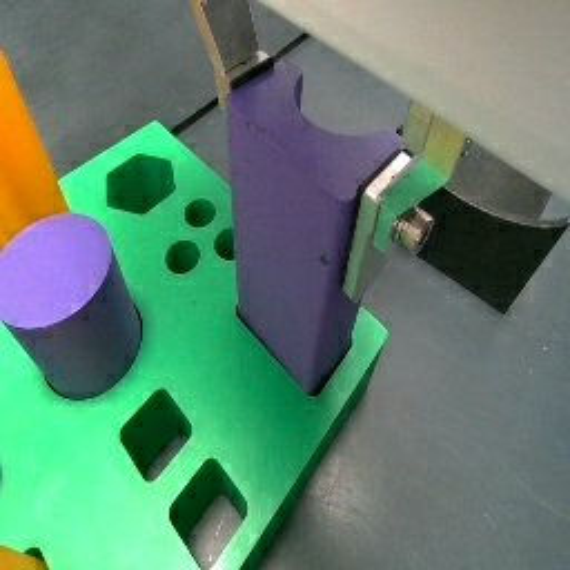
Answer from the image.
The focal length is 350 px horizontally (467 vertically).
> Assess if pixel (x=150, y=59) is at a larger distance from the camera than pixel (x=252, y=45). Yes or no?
Yes.
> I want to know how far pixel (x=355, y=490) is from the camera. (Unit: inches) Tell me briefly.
Approximately 8.3in.
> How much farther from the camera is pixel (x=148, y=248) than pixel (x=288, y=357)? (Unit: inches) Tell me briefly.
Roughly 1.8in farther from the camera.
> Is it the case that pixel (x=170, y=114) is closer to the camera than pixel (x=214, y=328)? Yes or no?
No.
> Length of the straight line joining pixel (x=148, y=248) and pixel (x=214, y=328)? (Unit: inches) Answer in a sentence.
The distance is about 2.6in.
